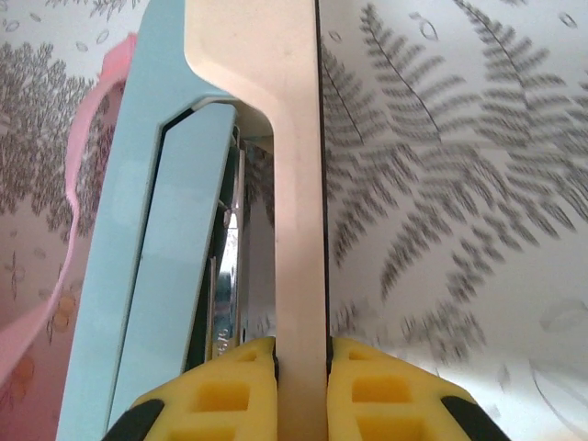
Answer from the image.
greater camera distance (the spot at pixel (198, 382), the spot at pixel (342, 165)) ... The spot at pixel (342, 165).
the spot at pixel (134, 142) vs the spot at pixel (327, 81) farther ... The spot at pixel (327, 81).
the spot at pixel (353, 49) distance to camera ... 0.127 m.
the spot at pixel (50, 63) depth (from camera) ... 0.171 m.
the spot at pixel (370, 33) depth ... 0.126 m.
